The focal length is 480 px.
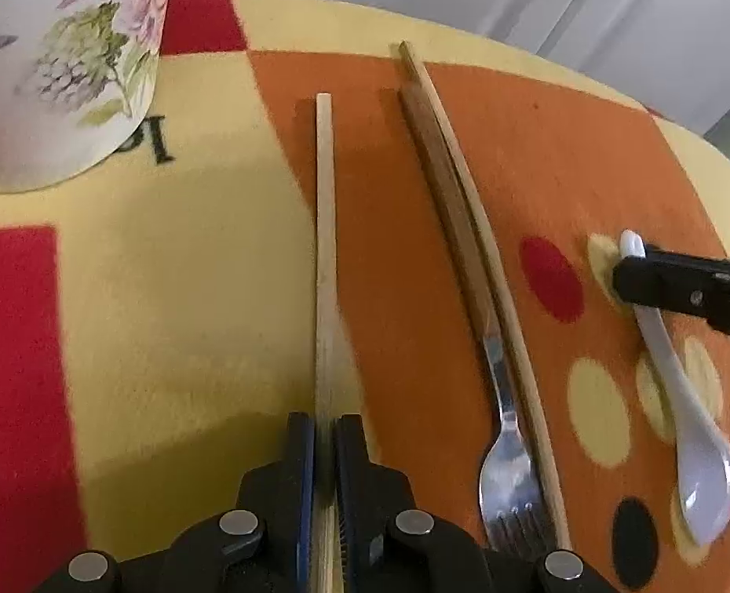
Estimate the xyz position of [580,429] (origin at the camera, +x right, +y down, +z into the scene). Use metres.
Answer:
(0.077, 0.045, 0.154)

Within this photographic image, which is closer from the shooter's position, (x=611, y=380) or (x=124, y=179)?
(x=124, y=179)

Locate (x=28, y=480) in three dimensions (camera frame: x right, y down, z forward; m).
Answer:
(-0.087, 0.048, 0.097)

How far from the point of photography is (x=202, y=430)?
11.9 cm

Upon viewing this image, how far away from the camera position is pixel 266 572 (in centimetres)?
6.9

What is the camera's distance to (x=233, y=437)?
121 mm

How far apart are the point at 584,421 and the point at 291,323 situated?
10.7 centimetres

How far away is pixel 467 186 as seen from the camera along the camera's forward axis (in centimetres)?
17.6

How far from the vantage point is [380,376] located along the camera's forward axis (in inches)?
5.53

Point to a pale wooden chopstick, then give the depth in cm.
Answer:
(323, 243), 15.2 cm

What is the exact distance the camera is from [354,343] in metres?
0.143

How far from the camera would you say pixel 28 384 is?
10.8cm

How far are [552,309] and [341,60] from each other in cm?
13.7

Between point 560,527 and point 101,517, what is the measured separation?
0.441 ft

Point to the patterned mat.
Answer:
[170, 290]

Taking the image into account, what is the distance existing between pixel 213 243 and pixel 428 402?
8.1 cm

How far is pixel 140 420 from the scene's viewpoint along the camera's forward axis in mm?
115

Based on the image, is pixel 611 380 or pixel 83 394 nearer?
pixel 83 394

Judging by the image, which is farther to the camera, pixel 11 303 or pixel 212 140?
pixel 212 140
